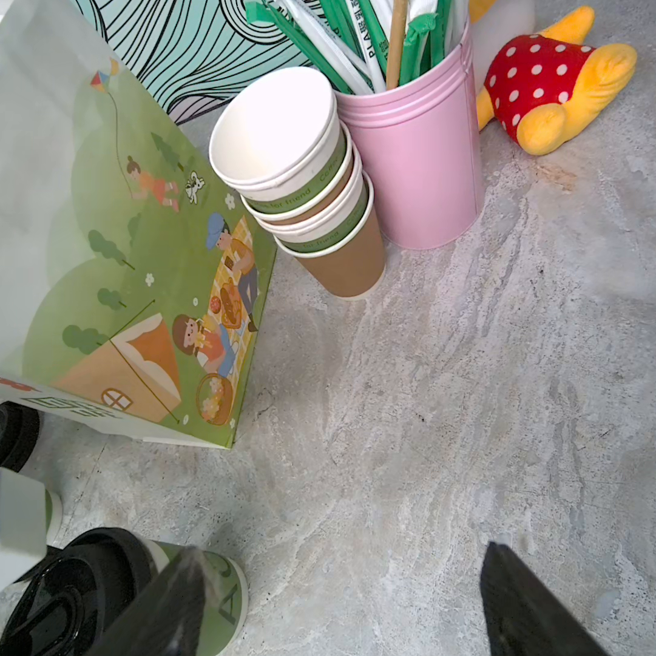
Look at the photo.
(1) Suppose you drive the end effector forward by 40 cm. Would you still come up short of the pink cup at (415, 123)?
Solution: no
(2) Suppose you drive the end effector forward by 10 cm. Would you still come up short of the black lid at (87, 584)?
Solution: no
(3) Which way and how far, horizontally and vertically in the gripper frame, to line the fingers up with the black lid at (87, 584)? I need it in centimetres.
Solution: 14.0 to the left, 13.2 down
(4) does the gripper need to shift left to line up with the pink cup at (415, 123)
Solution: no
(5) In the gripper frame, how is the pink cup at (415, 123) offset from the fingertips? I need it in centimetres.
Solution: 5.3 to the right, 8.2 up, 24.2 forward
